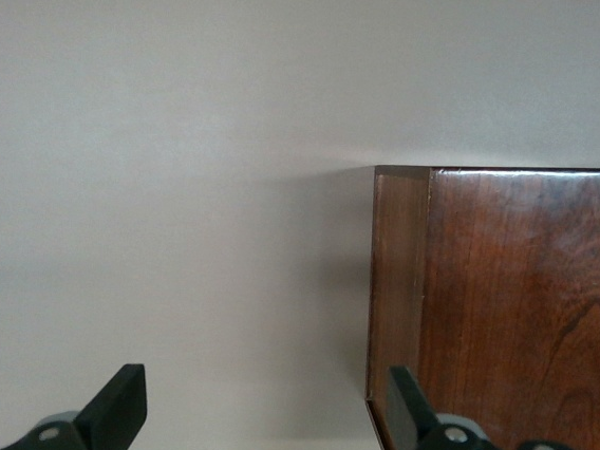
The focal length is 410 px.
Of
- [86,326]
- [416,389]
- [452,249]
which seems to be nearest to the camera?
[416,389]

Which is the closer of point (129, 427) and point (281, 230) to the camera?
point (129, 427)

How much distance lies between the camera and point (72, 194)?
0.55 m

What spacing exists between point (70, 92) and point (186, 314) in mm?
334

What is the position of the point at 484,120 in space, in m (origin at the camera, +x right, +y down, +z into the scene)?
(0.247, -0.139, 0.554)

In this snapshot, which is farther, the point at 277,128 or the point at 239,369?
the point at 239,369

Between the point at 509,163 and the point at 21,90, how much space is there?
0.66m

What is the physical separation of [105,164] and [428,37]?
0.46 m

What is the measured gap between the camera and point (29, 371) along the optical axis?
0.58 meters

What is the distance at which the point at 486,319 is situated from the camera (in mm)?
366

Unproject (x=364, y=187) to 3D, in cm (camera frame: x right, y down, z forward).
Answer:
(8.8, -5.1, 56.0)

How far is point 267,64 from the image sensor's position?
0.53 meters

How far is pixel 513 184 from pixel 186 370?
1.600 feet

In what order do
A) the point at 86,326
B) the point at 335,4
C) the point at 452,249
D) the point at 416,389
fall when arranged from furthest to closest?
1. the point at 86,326
2. the point at 335,4
3. the point at 452,249
4. the point at 416,389

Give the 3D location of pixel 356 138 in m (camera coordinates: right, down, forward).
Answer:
(0.075, -0.115, 0.551)

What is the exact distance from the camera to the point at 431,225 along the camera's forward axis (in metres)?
0.35

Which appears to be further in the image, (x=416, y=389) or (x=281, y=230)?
(x=281, y=230)

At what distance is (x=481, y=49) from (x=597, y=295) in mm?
342

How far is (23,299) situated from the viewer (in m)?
0.56

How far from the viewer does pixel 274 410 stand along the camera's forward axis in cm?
60.2

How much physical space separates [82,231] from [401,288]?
42.8 centimetres

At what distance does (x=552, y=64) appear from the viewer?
54.7 centimetres

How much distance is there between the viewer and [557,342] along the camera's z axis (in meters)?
0.37
